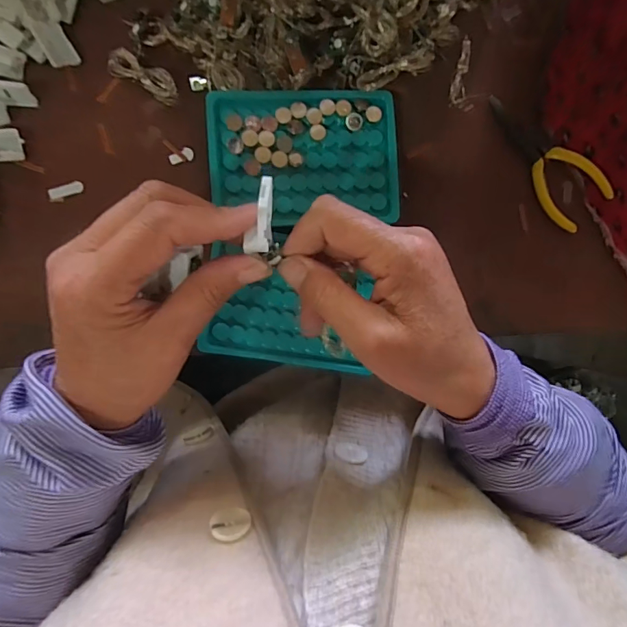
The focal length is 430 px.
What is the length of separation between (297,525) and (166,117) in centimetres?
29.6

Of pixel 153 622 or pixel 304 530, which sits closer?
pixel 153 622

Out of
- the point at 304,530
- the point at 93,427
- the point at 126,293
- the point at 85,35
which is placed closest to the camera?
the point at 126,293

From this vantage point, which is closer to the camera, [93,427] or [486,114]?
[93,427]

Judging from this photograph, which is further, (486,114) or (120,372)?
(486,114)

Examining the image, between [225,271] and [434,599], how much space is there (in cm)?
18.7

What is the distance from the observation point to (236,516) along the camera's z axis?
0.809ft

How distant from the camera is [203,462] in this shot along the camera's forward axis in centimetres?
30.3

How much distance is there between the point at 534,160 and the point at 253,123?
0.722 ft

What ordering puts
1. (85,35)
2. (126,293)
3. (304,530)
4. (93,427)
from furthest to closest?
(85,35) → (304,530) → (93,427) → (126,293)

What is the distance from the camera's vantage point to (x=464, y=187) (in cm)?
34.0

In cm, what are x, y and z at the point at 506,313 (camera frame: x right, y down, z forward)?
(16.3, 0.0, 35.1)

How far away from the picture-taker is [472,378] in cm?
21.2

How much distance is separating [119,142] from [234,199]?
99 millimetres

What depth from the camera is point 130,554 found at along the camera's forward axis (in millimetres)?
238

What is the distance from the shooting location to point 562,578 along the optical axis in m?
0.233

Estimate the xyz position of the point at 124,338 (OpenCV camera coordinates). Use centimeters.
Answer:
(-8.5, 1.1, 20.4)

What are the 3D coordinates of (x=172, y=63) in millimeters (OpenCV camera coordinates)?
(-101, -182, 326)

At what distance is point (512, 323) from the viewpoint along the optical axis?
0.352 meters

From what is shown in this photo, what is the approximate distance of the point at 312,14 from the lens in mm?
297

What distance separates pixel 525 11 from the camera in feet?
1.105

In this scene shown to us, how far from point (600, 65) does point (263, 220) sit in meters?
0.332

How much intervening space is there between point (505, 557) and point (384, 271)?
0.532 feet
